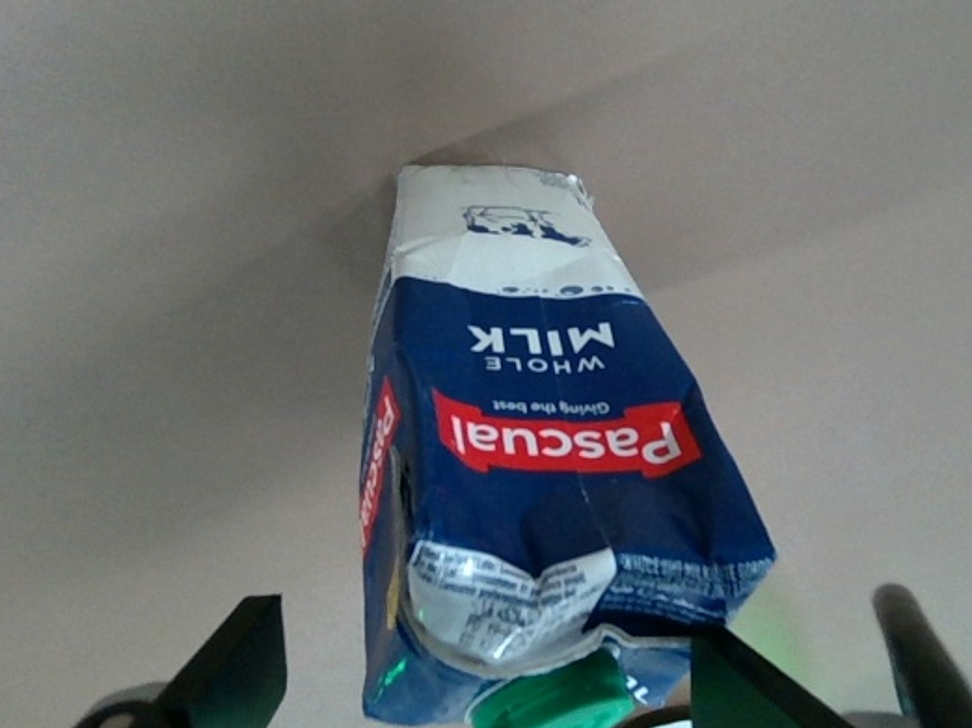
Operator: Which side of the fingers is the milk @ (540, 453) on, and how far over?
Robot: right by 0.4 in
